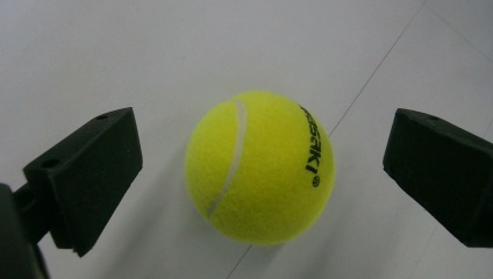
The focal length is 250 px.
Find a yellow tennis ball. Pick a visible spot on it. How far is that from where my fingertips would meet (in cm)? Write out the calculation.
Where the fingertips would meet: pixel (257, 128), depth ≈ 10.8 cm
Yellow tennis ball: pixel (261, 167), depth ≈ 8.3 cm
Forward = object depth - fingertip depth = 8.3 - 10.8 = -2.5 cm
Right of the fingertips ≈ 0.0 cm
Down from the fingertips ≈ 1.4 cm
Total distance = √(forward² + right² + down²) = √((-2.5)² + 0.0² + 1.4²) = 2.9 cm
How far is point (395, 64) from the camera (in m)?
0.181
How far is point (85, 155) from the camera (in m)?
0.063
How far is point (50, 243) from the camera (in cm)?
12.2
